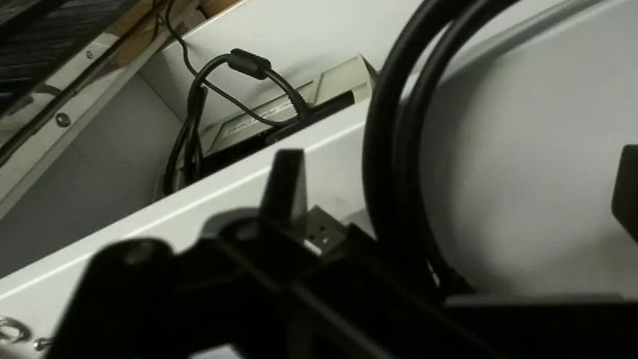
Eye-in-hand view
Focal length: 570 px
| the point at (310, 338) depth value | 3.6 in. |
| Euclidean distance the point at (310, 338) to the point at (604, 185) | 6.6 in. |
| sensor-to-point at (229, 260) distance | 4.3 in. |
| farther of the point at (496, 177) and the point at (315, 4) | The point at (315, 4). |
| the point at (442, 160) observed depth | 8.6 in. |
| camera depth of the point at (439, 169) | 8.7 in. |
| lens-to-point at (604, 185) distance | 8.4 in. |
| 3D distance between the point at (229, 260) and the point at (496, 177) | 5.6 in. |
